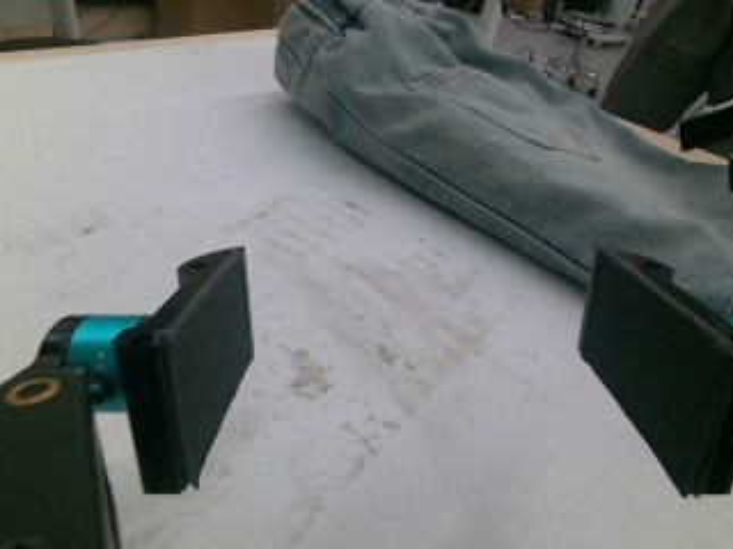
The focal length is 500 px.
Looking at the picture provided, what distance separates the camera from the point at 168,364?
0.069 metres

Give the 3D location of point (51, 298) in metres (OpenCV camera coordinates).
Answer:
(-0.114, 0.009, 0.181)

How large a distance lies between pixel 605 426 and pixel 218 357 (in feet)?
0.493

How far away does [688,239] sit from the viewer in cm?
22.6

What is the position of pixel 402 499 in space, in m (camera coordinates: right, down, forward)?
(0.010, 0.066, 0.144)

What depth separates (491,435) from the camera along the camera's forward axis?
0.547ft

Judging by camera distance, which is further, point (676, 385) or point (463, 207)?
point (463, 207)

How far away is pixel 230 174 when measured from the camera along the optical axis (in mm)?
271

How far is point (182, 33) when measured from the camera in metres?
2.369

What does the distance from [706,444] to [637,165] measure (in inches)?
12.59

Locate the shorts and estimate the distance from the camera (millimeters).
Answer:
(495, 126), 276 millimeters

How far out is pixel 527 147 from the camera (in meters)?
0.266

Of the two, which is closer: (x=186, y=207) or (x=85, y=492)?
(x=85, y=492)

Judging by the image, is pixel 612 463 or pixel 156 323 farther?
pixel 612 463

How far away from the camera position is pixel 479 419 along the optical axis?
0.171 metres

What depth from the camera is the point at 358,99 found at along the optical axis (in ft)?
0.933

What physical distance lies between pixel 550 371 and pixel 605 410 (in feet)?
0.078

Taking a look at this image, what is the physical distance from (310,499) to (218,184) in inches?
6.90
